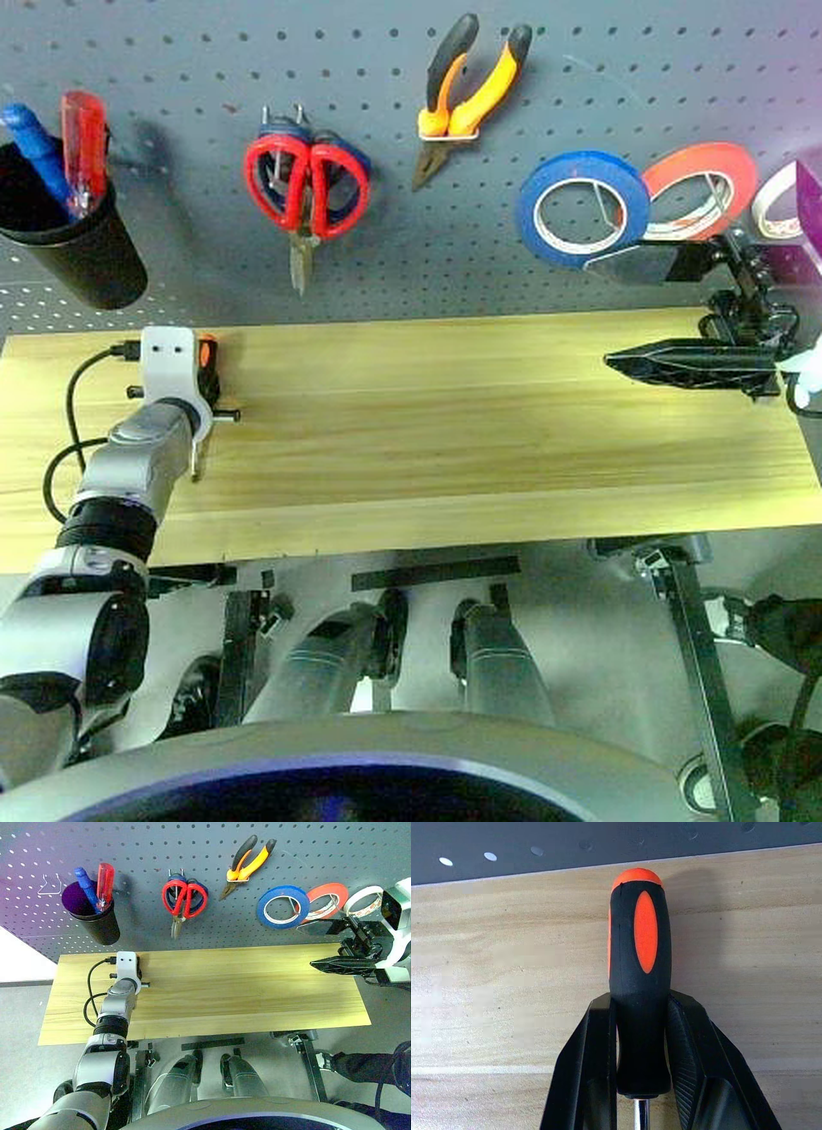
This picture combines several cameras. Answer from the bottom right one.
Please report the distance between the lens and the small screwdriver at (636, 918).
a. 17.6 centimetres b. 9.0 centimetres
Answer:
b
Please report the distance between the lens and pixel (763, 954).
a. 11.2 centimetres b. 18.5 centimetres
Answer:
a
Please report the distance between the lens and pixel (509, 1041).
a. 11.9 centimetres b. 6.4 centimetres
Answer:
a
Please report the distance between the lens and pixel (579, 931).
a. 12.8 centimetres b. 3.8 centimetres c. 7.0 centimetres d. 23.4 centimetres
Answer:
a
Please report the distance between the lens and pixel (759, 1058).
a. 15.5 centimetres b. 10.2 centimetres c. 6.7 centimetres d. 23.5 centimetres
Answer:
b
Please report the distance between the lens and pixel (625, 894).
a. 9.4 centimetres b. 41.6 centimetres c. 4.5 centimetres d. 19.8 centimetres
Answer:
a
